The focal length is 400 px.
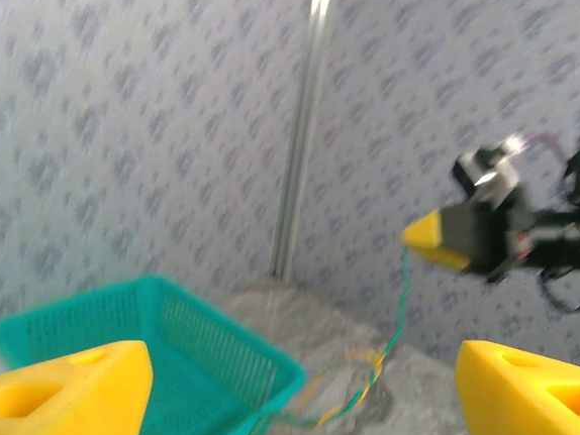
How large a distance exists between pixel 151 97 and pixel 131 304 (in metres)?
0.339

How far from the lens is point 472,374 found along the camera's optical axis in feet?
0.281

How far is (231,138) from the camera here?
0.786 meters

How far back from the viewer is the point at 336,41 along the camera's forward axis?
33.41 inches

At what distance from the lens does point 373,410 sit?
0.611 meters

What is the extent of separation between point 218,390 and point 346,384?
21.2cm

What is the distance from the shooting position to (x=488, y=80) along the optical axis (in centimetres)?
68.6

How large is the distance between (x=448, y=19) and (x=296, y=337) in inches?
25.78

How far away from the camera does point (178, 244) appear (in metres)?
0.759

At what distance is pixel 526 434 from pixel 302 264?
0.946 m

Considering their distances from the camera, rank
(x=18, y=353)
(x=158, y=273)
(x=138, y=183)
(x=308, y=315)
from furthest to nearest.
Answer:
(x=308, y=315)
(x=158, y=273)
(x=138, y=183)
(x=18, y=353)

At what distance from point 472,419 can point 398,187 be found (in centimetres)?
76.4

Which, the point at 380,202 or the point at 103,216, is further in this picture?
the point at 380,202

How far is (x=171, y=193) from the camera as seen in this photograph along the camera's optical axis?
27.87 inches

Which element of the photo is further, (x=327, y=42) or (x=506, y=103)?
(x=327, y=42)

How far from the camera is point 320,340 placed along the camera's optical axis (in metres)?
0.764

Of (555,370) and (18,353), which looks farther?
(18,353)

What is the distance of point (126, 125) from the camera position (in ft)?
1.978

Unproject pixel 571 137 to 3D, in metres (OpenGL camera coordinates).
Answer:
(0.457, 0.130, -0.628)

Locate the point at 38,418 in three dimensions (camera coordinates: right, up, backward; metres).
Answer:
(-0.038, -0.031, -0.061)

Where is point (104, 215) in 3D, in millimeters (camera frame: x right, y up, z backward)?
(-289, 3, -620)

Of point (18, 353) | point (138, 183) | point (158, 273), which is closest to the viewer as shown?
point (18, 353)

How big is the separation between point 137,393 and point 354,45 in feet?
2.807
